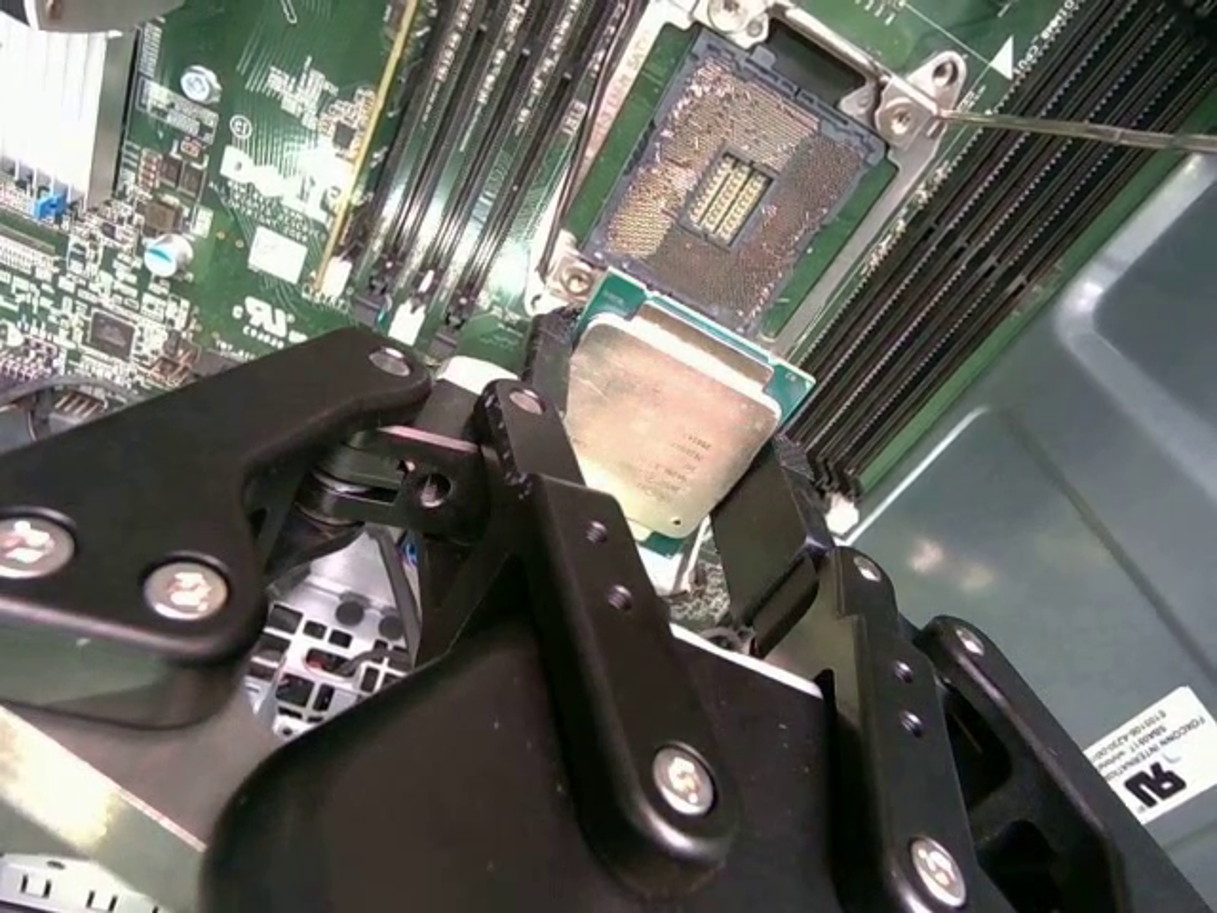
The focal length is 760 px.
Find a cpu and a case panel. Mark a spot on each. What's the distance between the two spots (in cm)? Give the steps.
Cpu: pixel (664, 417), depth ≈ 15.5 cm
Case panel: pixel (1063, 438), depth ≈ 18.0 cm
Offset across the image ≈ 9.9 cm
Depth offset = 18.0 - 15.5 = 2.5 cm
Straight-line distance = √(offset across the image² + depth offset²) = √(9.9² + 2.5²) = 10.2 cm
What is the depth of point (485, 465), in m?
0.110
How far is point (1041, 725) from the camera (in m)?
0.103
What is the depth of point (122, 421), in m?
0.076
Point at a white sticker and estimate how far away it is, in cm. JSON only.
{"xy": [1157, 744], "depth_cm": 13.4}
